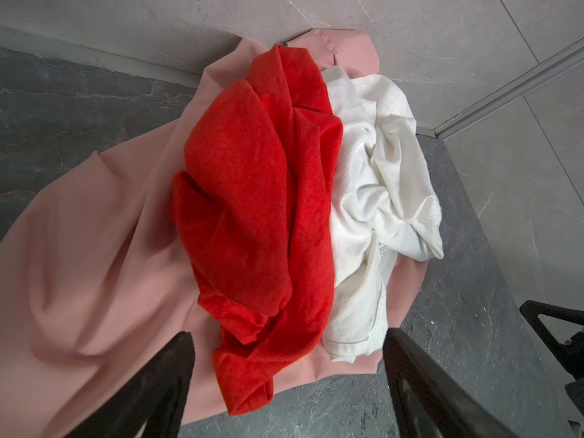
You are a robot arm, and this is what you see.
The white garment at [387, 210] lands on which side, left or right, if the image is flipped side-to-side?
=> left
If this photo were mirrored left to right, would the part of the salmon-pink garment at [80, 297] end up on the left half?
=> no
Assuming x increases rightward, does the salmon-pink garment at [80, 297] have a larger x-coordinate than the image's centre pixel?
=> no
